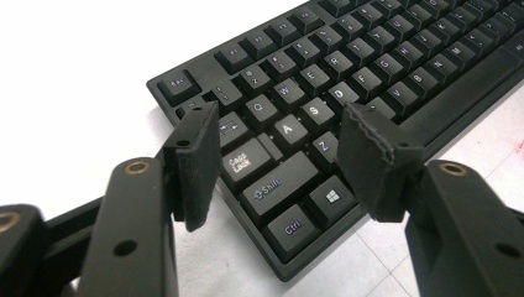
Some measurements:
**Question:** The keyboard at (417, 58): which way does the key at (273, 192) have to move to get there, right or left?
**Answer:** right

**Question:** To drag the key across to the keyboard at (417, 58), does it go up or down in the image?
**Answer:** up

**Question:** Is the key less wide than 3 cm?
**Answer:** yes

